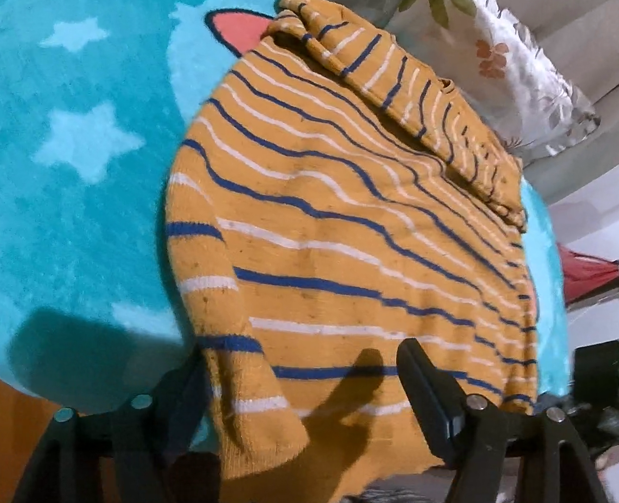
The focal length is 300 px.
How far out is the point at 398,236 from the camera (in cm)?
16.6

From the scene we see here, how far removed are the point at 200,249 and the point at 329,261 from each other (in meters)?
0.056

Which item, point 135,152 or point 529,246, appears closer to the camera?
point 135,152

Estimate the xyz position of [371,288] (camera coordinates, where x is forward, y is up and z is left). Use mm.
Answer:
(136, -18, -29)

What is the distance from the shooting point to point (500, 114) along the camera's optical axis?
439mm

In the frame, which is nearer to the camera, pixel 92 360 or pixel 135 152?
pixel 92 360

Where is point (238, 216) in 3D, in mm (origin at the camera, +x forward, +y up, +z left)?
(120, 15, 30)

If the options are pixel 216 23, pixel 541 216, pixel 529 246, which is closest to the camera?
pixel 216 23

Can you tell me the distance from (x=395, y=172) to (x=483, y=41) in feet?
1.263

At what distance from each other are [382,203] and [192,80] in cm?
14.1

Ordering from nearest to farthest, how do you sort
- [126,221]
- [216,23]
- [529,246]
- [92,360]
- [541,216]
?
[92,360], [126,221], [216,23], [529,246], [541,216]

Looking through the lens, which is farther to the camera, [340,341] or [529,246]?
[529,246]

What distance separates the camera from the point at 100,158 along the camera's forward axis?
107 millimetres

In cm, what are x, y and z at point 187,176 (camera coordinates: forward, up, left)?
(10.9, 3.1, 4.9)

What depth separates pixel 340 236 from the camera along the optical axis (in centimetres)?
13.8

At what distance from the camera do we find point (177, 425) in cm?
6.0

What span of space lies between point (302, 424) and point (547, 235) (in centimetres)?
68.1

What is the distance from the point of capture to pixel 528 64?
328 millimetres

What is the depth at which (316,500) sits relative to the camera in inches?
3.27

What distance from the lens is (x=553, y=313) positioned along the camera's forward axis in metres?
0.374

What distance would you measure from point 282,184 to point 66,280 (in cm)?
10.7

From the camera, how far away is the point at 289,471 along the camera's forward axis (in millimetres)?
85

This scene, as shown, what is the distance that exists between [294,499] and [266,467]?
0.067 feet
